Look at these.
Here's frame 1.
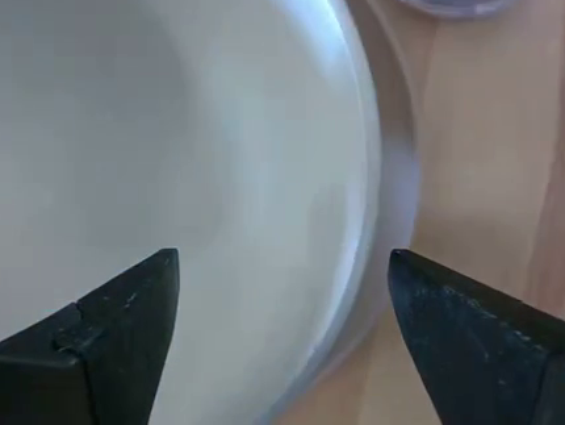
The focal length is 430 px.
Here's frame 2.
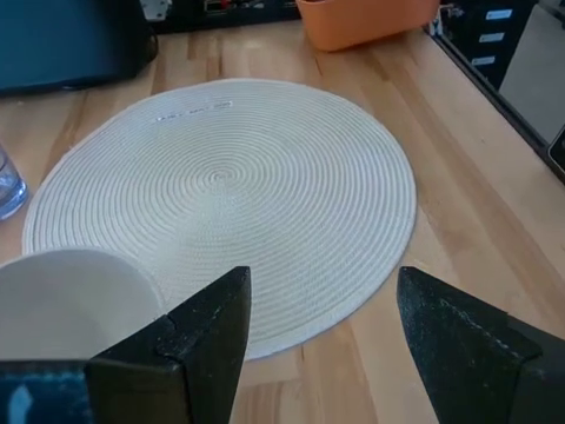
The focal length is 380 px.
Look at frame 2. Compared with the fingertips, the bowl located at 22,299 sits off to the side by 185 millimetres left.
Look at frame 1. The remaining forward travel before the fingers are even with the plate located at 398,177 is 43 millimetres.
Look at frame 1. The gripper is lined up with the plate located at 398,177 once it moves 42 millimetres right and 10 millimetres up.
